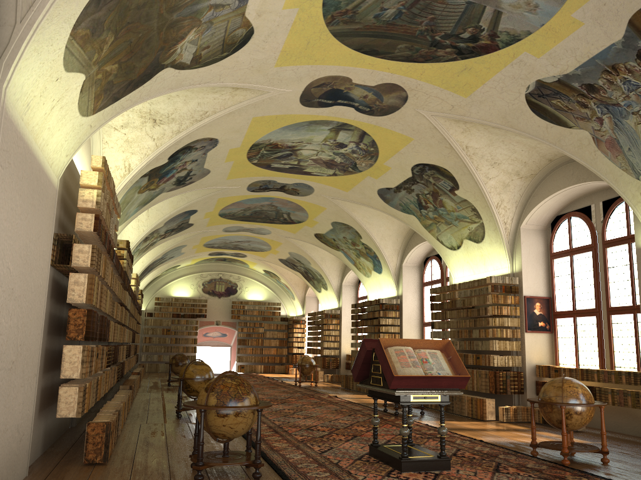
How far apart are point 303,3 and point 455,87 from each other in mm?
4276

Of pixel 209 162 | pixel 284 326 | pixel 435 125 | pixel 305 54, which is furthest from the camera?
pixel 284 326

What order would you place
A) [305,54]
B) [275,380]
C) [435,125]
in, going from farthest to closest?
[275,380] > [435,125] > [305,54]

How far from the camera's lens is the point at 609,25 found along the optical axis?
29.2 feet

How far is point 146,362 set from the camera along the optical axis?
119ft

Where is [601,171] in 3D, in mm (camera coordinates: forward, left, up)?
(11632, -5897, 1669)

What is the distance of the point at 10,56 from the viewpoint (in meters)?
5.30

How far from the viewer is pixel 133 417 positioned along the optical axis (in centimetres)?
1376

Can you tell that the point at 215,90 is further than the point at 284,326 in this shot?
No

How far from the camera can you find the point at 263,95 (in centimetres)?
1214

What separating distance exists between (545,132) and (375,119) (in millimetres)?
4010

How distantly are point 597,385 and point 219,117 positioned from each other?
1113cm

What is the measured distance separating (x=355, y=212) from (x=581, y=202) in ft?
28.6

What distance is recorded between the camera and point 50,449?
939 centimetres

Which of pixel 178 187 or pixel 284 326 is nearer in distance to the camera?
pixel 178 187

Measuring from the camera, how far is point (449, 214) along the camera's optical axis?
55.9 feet

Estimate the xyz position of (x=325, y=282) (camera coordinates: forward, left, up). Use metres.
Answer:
(31.01, -0.30, -1.74)

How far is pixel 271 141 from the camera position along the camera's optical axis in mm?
15318

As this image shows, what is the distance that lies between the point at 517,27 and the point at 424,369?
19.8 ft

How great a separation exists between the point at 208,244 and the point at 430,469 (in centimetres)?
2414

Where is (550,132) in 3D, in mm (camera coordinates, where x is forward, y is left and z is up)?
(11811, -4895, 2521)

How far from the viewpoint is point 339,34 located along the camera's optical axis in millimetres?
10033

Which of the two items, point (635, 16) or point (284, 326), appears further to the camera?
point (284, 326)
